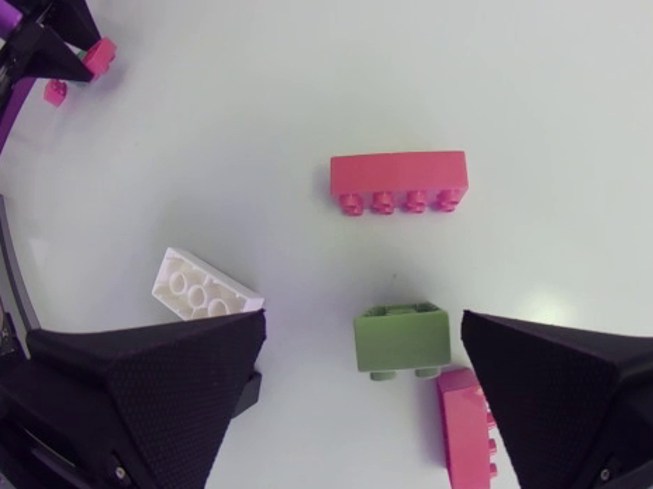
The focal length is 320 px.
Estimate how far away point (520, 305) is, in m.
0.156
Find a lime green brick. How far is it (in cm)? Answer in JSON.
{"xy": [400, 330], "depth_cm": 10.2}
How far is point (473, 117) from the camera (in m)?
0.175
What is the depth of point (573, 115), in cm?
16.8
